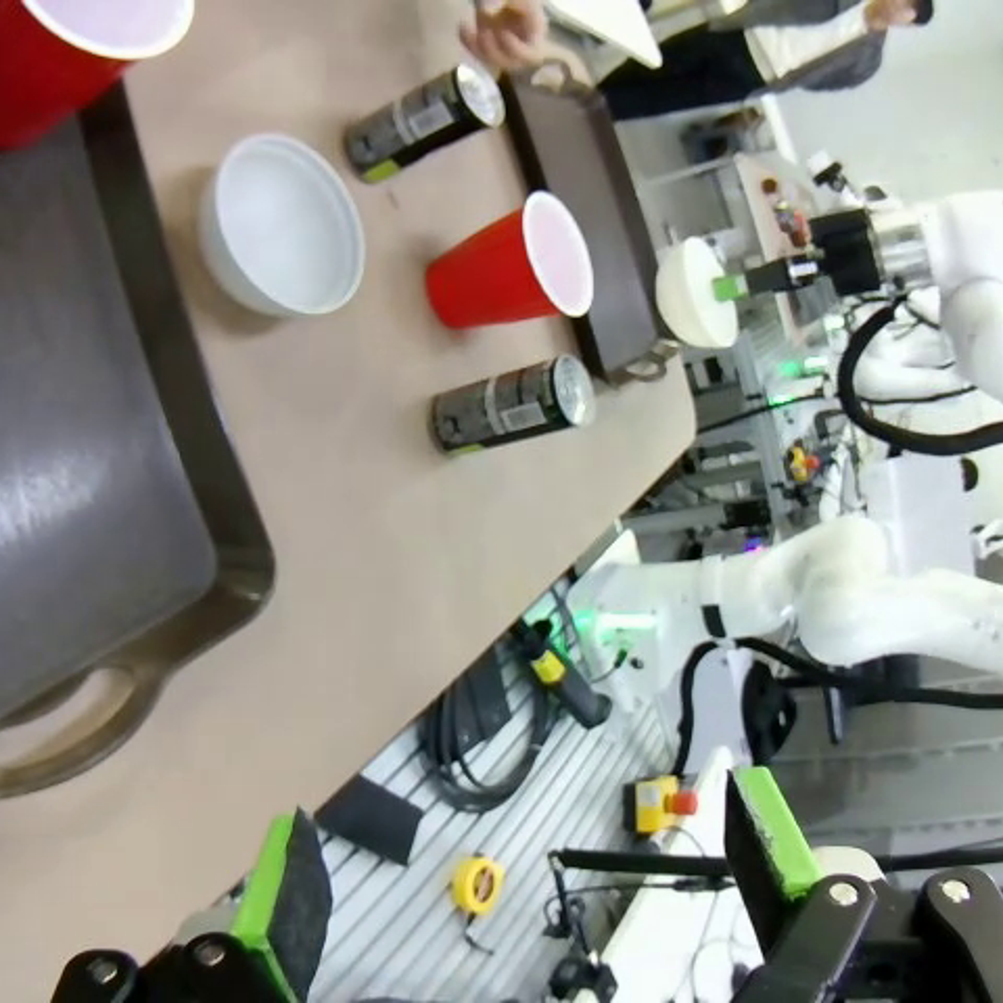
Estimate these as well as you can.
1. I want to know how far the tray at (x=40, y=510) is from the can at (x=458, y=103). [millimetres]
Just about 365 millimetres.
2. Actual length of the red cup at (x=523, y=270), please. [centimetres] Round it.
13 centimetres or so.
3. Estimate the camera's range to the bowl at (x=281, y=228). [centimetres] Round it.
It's roughly 45 centimetres from the lens.
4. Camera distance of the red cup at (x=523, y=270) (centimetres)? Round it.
Depth: 52 centimetres.
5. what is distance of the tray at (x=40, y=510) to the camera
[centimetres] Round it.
Estimated at 30 centimetres.
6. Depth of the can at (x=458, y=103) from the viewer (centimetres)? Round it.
Around 46 centimetres.
